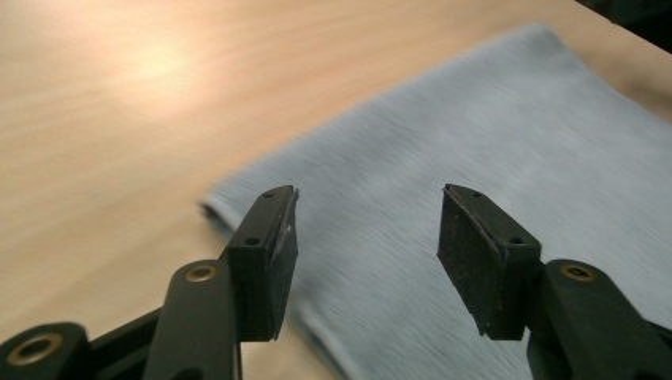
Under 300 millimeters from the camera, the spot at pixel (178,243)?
yes

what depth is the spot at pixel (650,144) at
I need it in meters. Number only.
0.282

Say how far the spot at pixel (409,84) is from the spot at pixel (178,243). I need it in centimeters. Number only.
19.6

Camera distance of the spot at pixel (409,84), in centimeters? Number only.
26.2

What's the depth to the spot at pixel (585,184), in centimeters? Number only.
23.9

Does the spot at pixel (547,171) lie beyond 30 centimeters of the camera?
no

